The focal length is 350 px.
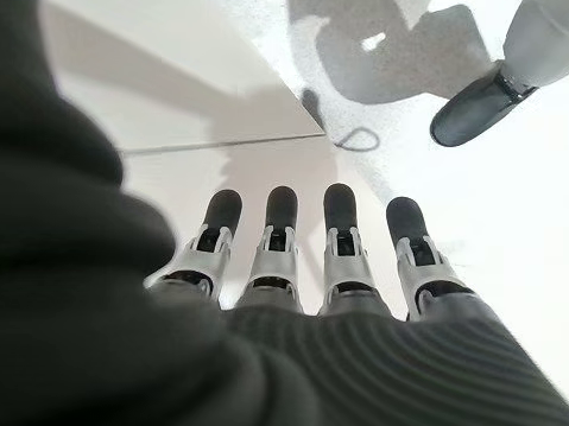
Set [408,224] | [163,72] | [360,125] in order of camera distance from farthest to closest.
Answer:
[360,125], [163,72], [408,224]

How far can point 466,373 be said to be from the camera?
6.0 centimetres

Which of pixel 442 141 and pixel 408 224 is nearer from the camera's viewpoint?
pixel 408 224

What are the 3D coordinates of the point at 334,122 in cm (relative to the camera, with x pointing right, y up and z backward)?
(7.9, 14.5, -55.8)

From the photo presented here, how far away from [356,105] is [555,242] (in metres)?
0.341

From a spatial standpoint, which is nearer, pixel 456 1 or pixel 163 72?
pixel 163 72

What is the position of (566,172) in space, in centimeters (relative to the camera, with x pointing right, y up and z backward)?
(37.9, 5.5, -47.5)

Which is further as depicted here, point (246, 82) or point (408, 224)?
point (246, 82)

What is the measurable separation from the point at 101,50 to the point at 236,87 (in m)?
0.161

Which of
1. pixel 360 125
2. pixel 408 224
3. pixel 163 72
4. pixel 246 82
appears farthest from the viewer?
pixel 360 125

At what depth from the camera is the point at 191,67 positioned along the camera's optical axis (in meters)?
0.300

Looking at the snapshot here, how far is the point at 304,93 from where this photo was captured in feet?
1.855

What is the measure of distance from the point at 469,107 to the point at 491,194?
13.7 centimetres

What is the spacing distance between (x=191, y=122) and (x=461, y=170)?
0.420 metres

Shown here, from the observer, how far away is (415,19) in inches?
19.79

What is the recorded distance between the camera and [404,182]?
1.767 feet

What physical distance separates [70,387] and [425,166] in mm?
545

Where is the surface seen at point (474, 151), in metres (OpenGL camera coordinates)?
(0.271, 0.089, -0.504)

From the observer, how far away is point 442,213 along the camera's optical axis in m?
0.530

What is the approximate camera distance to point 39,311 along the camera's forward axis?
0.049 metres

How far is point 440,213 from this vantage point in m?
0.530

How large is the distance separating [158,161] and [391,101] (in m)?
0.431

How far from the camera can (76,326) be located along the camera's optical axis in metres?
0.050
